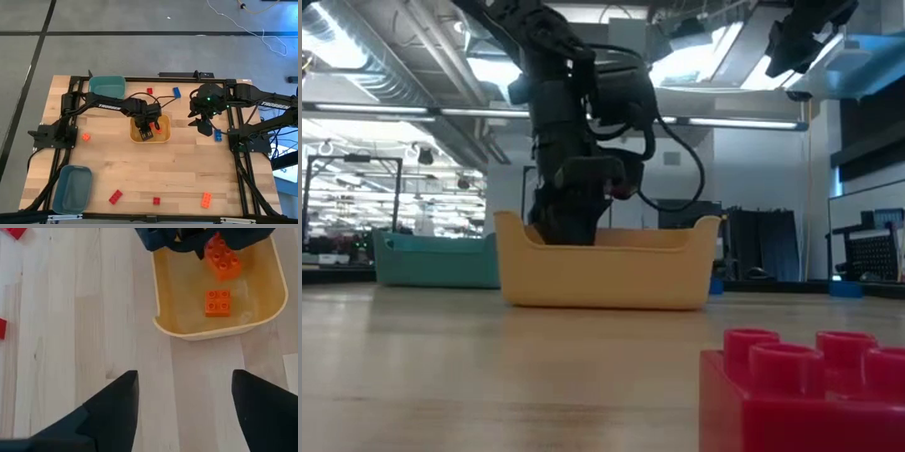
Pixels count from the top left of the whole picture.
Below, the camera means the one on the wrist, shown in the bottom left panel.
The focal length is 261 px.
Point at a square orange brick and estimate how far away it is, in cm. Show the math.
Location: (218, 302)
Edge pixels: (218, 290), (218, 316)
Apparent size = 316 - 290 = 26 px
Real size ≈ 3.5 cm
Distance from the camera = focal length × real size / apparent size = 261 × 3.5 / 26 = 35.1 cm
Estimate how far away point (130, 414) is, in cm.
8.5
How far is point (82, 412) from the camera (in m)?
0.068
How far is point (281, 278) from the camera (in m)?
0.275
